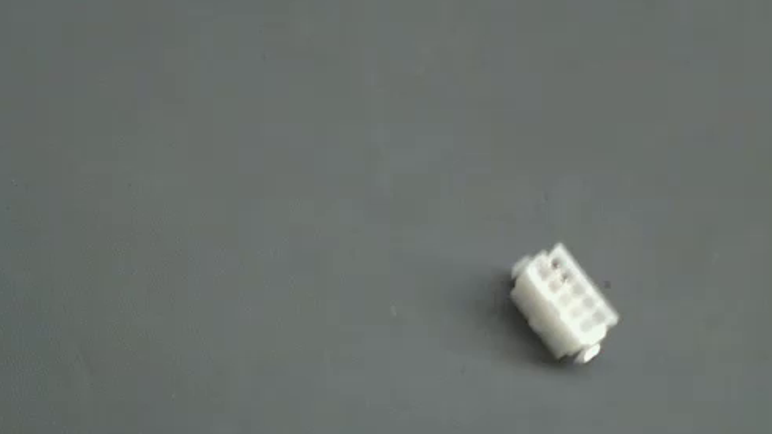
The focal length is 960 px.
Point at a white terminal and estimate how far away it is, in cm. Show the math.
Position in the image: (565, 306)
Edges: (525, 258), (596, 349)
Span in pixels = sqrt((596 - 525)^2 + (349 - 258)^2) = 115 px
Physical span ≈ 2.9 cm
Depth = focal length * physical span / span in pixels = 960 * 2.9 / 115 = 24.2 cm
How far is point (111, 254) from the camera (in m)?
0.262
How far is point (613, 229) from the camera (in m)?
0.270
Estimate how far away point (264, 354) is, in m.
0.258
